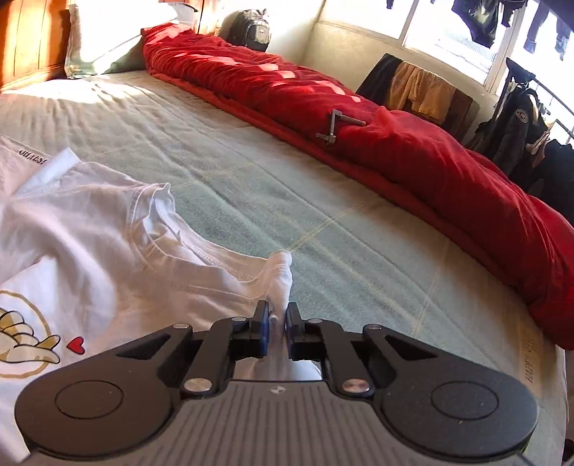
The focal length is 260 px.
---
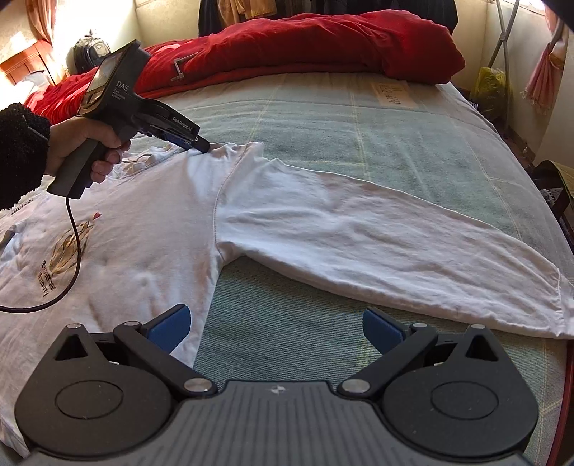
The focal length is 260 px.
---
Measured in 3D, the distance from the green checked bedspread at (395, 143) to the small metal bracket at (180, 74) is 60.9 centimetres.
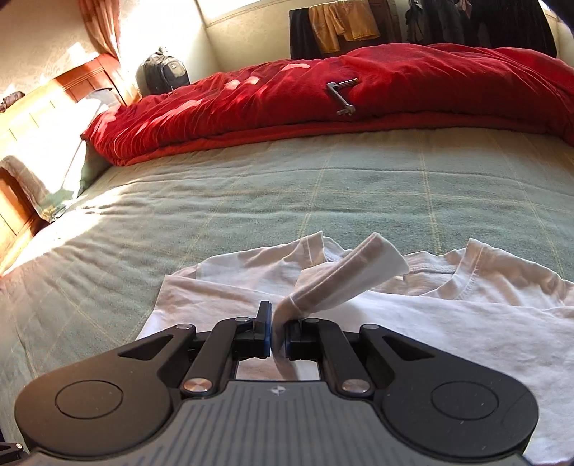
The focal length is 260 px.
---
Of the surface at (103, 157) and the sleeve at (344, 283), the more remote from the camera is the surface at (103, 157).
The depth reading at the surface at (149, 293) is 32.6 centimetres.
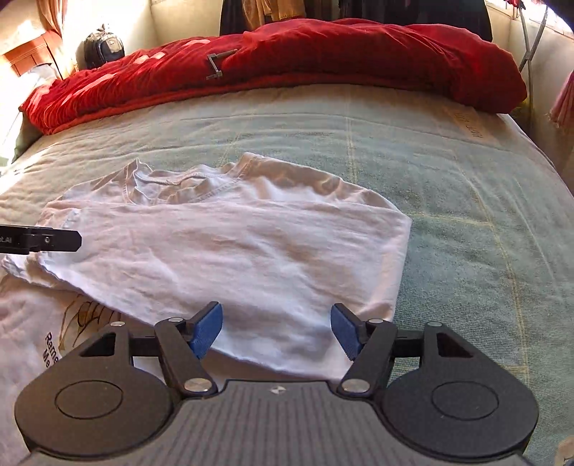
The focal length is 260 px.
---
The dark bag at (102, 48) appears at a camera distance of 109.9 centimetres.
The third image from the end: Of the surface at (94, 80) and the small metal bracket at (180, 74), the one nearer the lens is the surface at (94, 80).
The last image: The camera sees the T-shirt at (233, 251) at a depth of 20.3 centimetres.
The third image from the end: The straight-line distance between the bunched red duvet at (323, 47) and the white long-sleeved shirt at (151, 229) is 57.4 centimetres.
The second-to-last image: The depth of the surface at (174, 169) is 62.3 centimetres.
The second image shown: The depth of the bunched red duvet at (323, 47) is 50.5 centimetres.
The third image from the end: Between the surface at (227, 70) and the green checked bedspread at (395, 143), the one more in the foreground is the green checked bedspread at (395, 143).
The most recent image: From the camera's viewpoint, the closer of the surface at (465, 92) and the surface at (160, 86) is the surface at (465, 92).
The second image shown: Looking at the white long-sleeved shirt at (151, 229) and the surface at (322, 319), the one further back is the white long-sleeved shirt at (151, 229).
